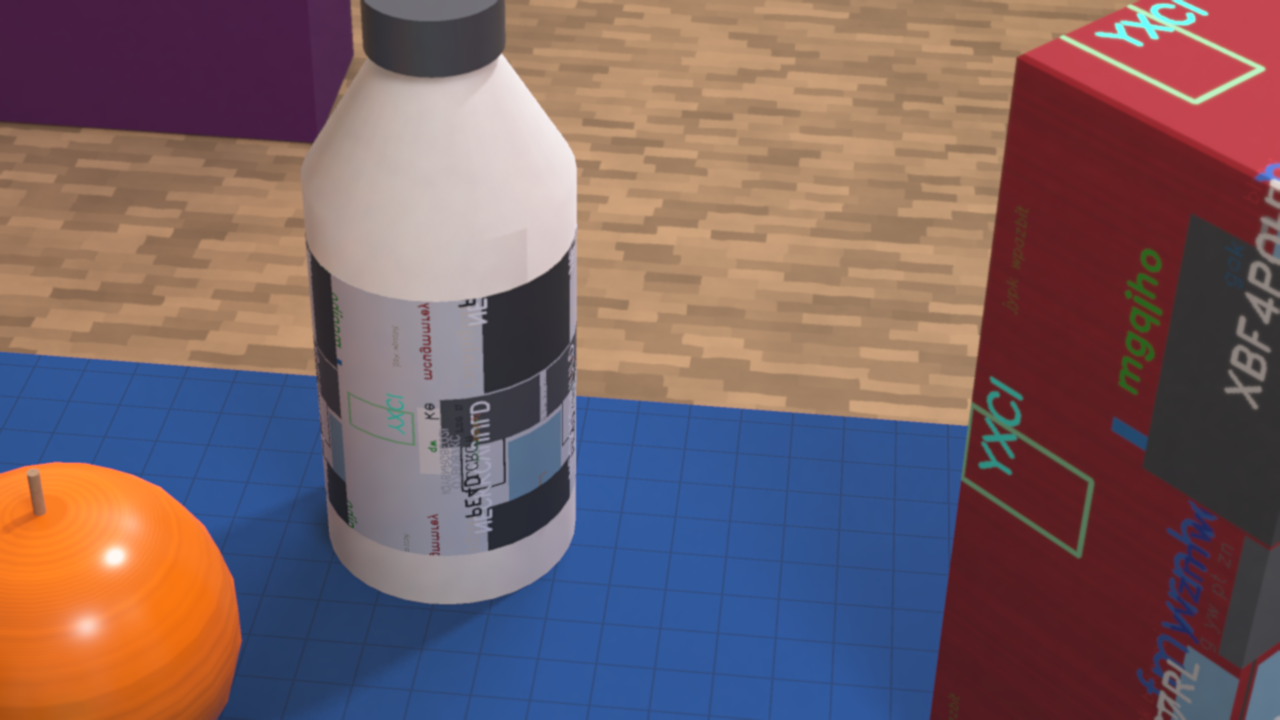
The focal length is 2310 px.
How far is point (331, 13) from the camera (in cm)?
197.3
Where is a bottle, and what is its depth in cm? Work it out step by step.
Location: (443, 310)
Edge pixels: (310, 302), (576, 302)
Size in the image = 576 − 310 = 266 px
True size ≈ 5.8 cm
Depth = focal length × true size ÷ size in the image = 2310 × 5.8 ÷ 266 = 50.4 cm
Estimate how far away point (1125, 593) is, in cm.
42.8
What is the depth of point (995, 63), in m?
2.099
